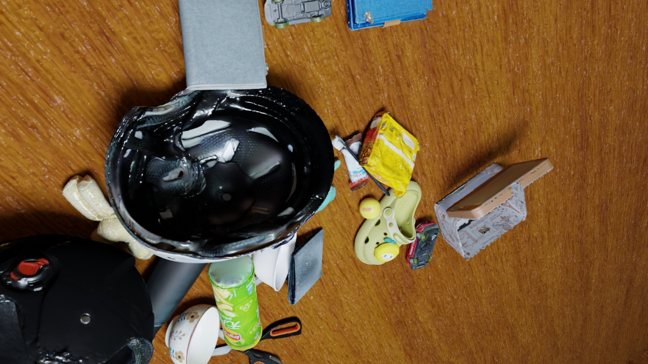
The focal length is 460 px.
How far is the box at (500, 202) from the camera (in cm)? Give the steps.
Opposite edges: (443, 238), (551, 161)
Real span parallel to the image plane ≈ 26.6 cm
Apparent span = √((551 - 443)² + (238 - 161)²) = 133 px
Distance from the camera = focal length × real span / apparent span = 460 × 26.6 / 133 = 92.0 cm
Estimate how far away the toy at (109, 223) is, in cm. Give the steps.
Opposite edges: (75, 175), (142, 259)
Real span parallel to the image plane ≈ 14.8 cm
Apparent span = √((142 - 75)² + (259 - 175)²) = 107 px
Distance from the camera = focal length × real span / apparent span = 460 × 14.8 / 107 = 63.6 cm
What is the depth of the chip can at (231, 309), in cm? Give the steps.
Opposite edges: (228, 260), (247, 349)
Real span parallel to the image plane ≈ 15.4 cm
Apparent span = √((247 - 228)² + (349 - 260)²) = 91 px
Distance from the camera = focal length × real span / apparent span = 460 × 15.4 / 91 = 77.8 cm
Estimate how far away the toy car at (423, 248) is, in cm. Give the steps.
Opposite edges: (429, 221), (414, 269)
Real span parallel to the image plane ≈ 10.7 cm
Apparent span = √((429 - 414)² + (269 - 221)²) = 50 px
Distance from the camera = focal length × real span / apparent span = 460 × 10.7 / 50 = 98.4 cm
